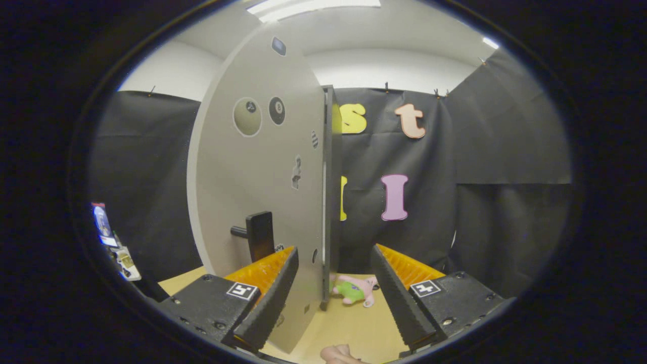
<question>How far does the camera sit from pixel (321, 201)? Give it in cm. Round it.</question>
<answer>Approximately 45 cm</answer>
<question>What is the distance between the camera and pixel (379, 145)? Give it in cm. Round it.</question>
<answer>Approximately 93 cm</answer>
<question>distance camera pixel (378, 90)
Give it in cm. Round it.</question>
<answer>Approximately 92 cm</answer>
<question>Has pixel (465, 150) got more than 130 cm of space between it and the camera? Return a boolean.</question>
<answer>False</answer>
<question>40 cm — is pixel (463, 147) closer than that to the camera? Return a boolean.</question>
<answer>False</answer>
